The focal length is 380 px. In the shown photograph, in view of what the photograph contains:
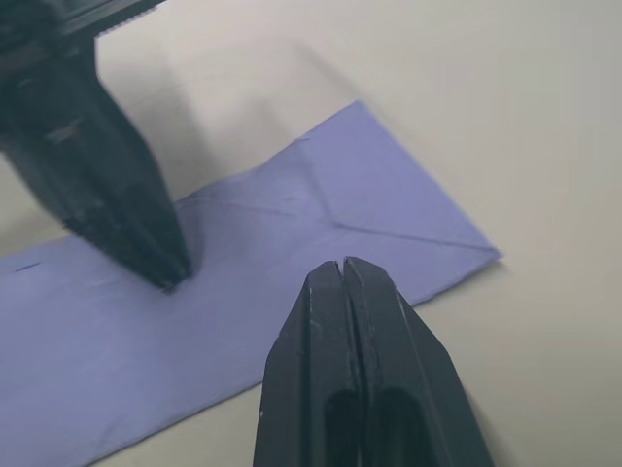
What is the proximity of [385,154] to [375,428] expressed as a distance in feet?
0.286

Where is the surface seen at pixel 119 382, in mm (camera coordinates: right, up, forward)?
(-50, -39, 98)

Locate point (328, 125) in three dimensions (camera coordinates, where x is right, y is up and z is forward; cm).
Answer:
(0.7, 3.8, 13.9)

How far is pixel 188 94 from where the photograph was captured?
0.171 m

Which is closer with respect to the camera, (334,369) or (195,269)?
(334,369)

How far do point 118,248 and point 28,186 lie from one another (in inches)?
1.25

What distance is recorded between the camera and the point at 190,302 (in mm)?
110

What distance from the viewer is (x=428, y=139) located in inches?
4.90

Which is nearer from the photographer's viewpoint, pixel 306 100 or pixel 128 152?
pixel 128 152

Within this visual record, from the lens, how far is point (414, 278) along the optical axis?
0.097 metres

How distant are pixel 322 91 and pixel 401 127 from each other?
0.040 meters

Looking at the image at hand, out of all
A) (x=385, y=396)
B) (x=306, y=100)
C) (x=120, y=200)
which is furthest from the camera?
(x=306, y=100)

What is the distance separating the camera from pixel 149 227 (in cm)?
10.7

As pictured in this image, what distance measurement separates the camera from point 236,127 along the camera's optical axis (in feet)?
0.495

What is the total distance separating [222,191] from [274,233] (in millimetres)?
28

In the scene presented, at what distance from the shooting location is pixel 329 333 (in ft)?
0.215

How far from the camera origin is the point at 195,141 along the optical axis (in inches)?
5.96

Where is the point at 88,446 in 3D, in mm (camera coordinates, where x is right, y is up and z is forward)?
(-53, -51, 90)

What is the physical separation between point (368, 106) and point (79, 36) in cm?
9.5

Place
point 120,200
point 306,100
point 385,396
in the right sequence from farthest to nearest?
point 306,100 → point 120,200 → point 385,396

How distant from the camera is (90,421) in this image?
93 millimetres

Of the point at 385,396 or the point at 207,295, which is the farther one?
the point at 207,295
